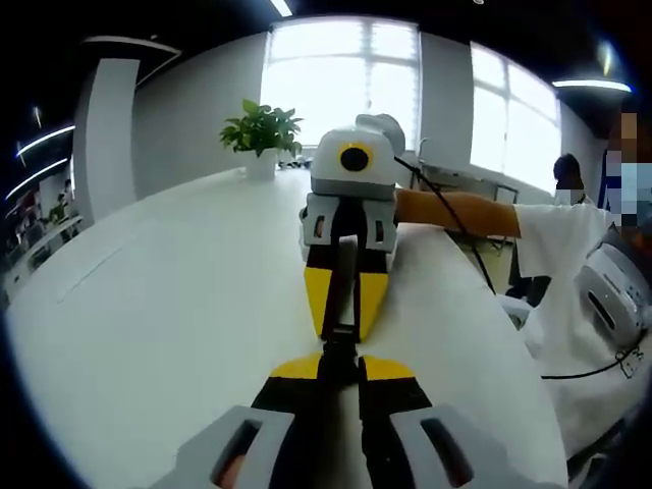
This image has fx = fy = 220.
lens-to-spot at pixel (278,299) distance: 18.1 centimeters
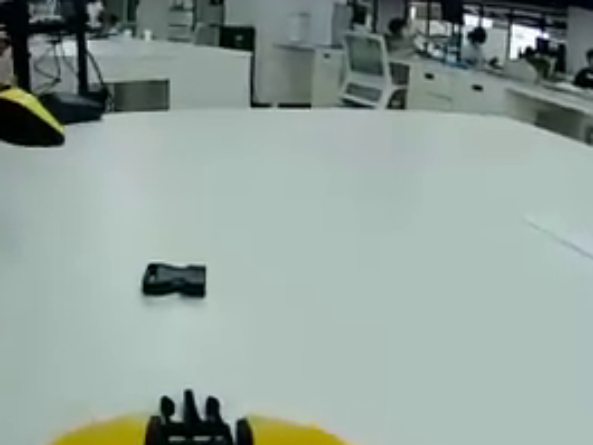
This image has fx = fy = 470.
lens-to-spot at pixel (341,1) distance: 480.1 centimeters
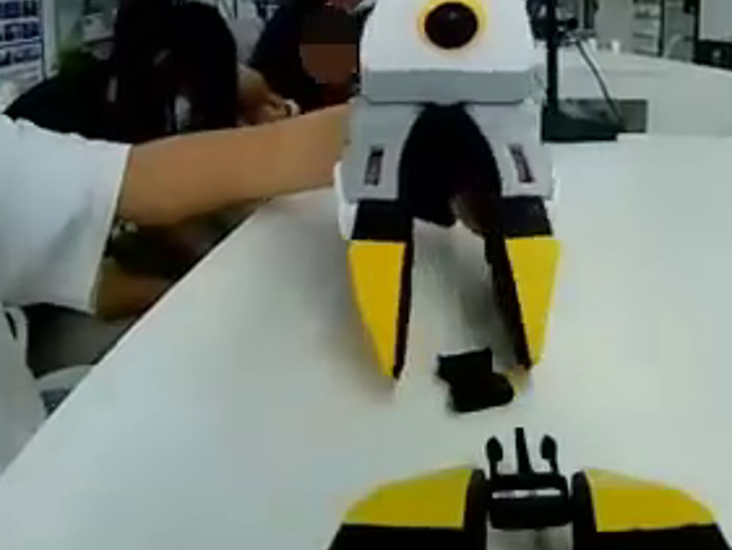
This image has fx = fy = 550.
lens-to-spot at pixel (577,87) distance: 188.0 centimeters
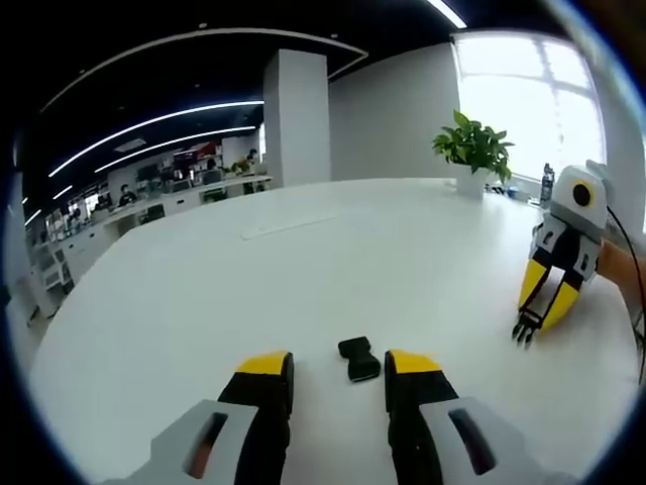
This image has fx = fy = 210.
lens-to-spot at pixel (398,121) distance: 231.9 centimeters
